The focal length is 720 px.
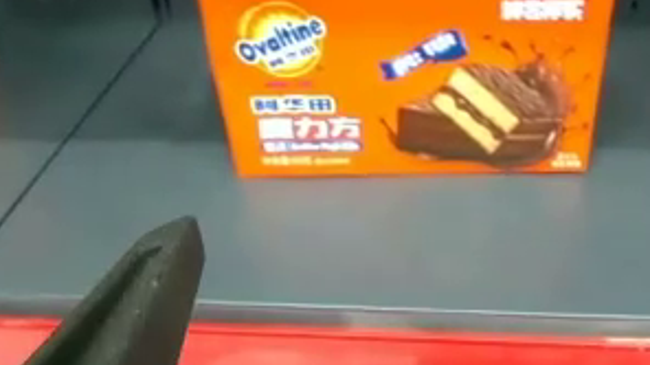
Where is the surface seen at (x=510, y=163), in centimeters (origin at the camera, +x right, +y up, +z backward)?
(9.4, 1.0, -36.2)

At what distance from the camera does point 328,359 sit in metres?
0.293

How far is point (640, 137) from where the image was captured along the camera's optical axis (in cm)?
38.4

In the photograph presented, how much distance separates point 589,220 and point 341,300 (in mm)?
123

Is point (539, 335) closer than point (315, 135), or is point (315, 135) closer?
point (539, 335)

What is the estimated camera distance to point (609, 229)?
31.9 centimetres

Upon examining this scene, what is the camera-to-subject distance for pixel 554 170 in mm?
361

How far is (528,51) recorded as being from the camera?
1.101 ft

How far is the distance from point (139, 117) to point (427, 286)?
0.714 feet

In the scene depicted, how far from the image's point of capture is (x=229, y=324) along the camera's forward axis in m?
0.301

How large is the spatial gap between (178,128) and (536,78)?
201 mm

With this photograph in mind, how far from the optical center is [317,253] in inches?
12.78

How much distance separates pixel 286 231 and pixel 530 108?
131 millimetres

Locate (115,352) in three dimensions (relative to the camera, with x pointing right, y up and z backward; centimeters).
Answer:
(-2.5, -2.1, -9.2)

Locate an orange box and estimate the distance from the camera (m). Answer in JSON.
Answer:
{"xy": [402, 58], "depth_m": 0.343}

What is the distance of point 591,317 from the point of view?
27.4 centimetres

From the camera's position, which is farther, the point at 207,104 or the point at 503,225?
the point at 207,104
